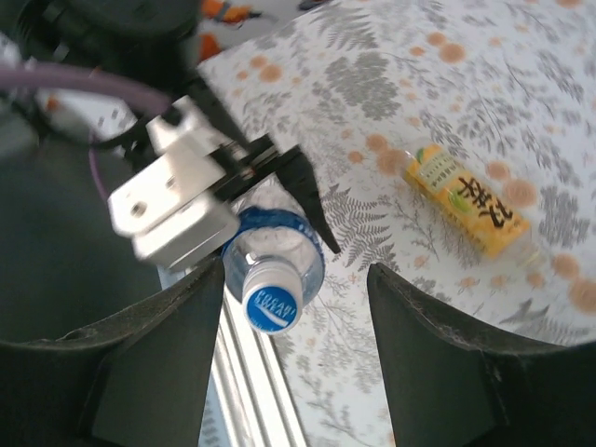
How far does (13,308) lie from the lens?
0.588 meters

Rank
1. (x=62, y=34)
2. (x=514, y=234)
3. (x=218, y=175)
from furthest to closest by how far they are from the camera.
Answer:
(x=514, y=234)
(x=62, y=34)
(x=218, y=175)

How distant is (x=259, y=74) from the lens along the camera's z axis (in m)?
0.660

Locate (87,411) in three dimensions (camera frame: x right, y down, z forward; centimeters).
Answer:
(-3.4, 3.1, 5.9)

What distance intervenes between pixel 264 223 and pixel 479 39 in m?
0.569

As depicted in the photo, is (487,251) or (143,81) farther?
(487,251)

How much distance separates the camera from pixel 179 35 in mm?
164

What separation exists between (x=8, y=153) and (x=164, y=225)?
2.573ft

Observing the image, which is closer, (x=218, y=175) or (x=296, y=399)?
(x=218, y=175)

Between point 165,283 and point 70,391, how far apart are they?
524mm

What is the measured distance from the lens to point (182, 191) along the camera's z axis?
0.154m

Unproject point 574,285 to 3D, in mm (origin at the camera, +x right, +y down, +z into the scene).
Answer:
(329, 76, 434)

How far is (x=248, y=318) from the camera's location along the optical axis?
0.574ft

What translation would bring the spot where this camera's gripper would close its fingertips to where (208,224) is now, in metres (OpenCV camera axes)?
(-0.038, -0.018, 0.008)

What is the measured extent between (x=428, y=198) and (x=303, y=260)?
31.8 centimetres

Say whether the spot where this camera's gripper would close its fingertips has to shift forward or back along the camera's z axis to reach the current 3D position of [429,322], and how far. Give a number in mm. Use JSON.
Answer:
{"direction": "back", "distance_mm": 65}

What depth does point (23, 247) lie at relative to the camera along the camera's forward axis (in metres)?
0.630

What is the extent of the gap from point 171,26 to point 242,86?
0.528 metres

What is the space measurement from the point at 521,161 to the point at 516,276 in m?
0.164

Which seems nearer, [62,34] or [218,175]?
[218,175]

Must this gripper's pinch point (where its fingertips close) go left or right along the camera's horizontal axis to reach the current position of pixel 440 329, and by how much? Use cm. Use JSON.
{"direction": "right", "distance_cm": 3.3}

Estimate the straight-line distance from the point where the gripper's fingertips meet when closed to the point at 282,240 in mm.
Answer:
64

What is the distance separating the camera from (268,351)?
480mm

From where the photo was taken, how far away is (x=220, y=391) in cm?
47.4

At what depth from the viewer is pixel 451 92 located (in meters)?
0.565

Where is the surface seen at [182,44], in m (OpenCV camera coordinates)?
(-0.057, -0.086, 0.176)

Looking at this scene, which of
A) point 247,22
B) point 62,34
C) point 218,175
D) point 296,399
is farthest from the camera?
point 247,22
